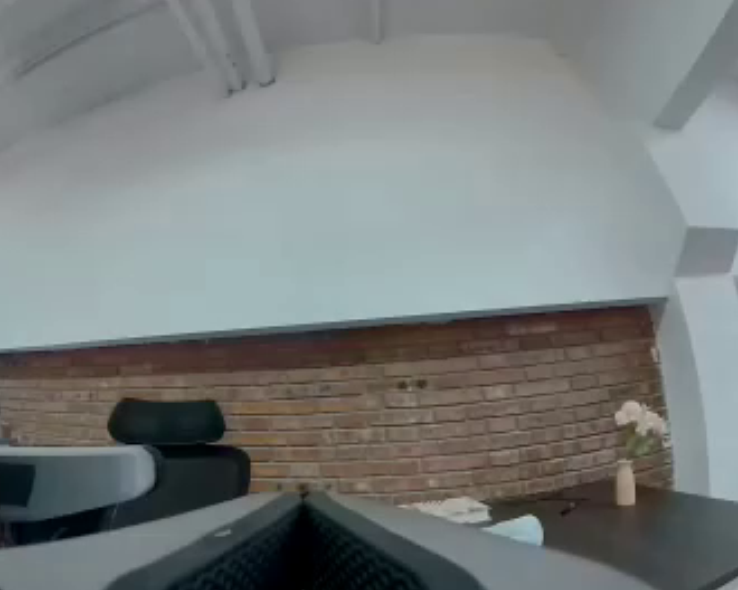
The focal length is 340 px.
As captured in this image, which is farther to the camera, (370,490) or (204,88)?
(204,88)

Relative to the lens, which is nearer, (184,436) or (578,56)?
(184,436)

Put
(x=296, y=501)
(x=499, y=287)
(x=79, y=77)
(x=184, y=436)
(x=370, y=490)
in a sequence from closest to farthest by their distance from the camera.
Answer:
(x=296, y=501), (x=184, y=436), (x=370, y=490), (x=499, y=287), (x=79, y=77)

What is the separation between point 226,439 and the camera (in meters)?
1.148

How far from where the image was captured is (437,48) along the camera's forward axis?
168.4cm

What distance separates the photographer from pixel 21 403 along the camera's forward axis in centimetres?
116.5

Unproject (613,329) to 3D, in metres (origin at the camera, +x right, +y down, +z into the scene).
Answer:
(1.020, 0.124, 1.287)

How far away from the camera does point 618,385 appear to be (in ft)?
3.973

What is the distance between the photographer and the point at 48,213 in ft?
4.571

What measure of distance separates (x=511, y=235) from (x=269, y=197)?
3.167 feet

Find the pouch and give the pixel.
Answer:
(515, 528)

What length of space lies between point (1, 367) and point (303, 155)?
2062 mm

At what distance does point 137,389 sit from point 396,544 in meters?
1.545

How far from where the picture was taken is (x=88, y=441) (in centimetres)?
111.9

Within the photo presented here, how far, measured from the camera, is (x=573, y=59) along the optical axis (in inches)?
64.20

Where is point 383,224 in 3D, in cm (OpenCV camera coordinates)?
(5.8, -26.8, 129.5)

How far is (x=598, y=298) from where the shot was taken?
1.190 m

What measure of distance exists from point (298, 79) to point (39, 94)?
5.824 feet
